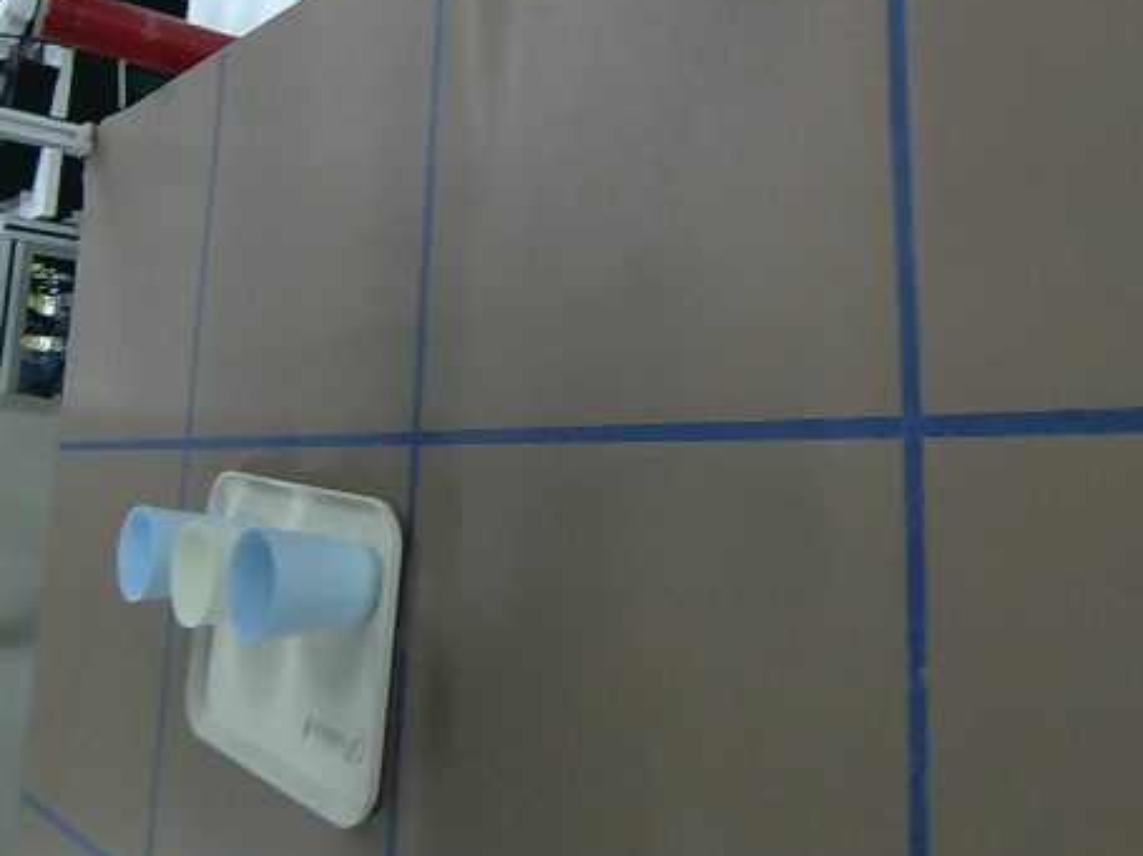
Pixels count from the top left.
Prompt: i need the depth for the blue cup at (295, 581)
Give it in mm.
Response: Around 757 mm.

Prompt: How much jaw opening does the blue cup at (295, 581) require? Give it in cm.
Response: Around 6.3 cm.

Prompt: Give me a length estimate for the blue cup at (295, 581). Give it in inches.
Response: Around 4.1 in.

